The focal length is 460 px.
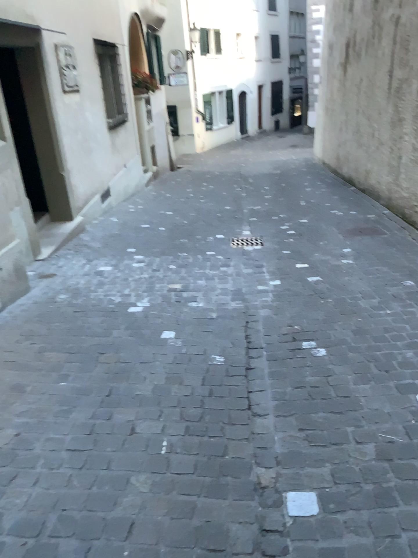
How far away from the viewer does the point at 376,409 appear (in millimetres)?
2064

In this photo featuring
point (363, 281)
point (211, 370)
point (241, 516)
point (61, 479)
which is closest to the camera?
point (241, 516)

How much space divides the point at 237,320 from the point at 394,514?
175cm

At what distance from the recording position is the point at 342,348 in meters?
2.64

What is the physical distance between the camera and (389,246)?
4859 millimetres

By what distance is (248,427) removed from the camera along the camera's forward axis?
203 cm

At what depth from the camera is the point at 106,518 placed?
1.55 m

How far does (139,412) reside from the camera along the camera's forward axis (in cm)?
216

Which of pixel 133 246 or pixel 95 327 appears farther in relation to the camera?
pixel 133 246

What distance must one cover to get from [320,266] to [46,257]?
8.73 ft

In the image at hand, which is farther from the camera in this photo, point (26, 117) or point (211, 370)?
point (26, 117)

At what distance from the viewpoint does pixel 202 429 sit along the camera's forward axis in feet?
6.66

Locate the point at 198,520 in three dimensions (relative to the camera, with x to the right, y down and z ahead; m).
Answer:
(-0.03, 0.83, 1.54)

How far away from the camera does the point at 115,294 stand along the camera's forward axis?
146 inches

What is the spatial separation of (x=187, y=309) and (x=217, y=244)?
1.59 meters

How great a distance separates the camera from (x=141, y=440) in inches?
77.1

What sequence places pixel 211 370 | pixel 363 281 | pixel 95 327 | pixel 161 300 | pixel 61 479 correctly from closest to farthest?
pixel 61 479 < pixel 211 370 < pixel 95 327 < pixel 161 300 < pixel 363 281

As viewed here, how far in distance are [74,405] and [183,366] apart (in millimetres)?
634

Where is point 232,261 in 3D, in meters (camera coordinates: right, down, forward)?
(0.23, -0.11, 4.33)

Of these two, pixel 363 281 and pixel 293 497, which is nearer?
pixel 293 497

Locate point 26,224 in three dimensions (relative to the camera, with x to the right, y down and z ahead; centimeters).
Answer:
(-145, -39, 369)

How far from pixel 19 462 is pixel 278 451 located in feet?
3.39

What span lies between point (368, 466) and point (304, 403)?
0.47m
